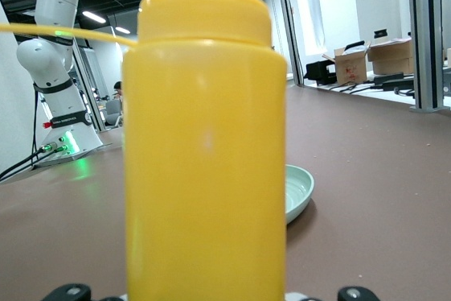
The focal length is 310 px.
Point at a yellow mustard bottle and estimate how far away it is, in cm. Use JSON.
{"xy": [203, 84], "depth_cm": 7.8}
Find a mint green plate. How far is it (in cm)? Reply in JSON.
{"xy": [300, 184], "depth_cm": 40.0}
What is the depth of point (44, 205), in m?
0.612
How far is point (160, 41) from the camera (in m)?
0.081
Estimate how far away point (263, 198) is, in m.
0.086
